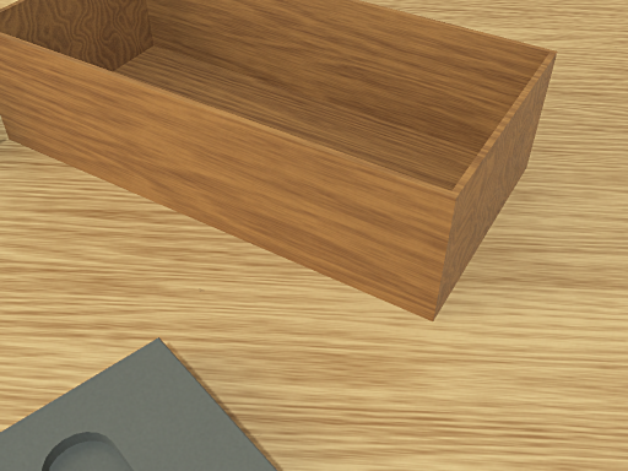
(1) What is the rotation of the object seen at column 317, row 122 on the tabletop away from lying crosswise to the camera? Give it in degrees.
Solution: 31 degrees
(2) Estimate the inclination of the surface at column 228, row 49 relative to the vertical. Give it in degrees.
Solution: 0 degrees
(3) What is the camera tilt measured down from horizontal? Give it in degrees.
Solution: 43 degrees
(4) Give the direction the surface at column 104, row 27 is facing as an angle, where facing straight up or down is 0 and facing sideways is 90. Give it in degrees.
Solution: 90 degrees
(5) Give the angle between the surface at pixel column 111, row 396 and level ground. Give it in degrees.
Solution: 0 degrees
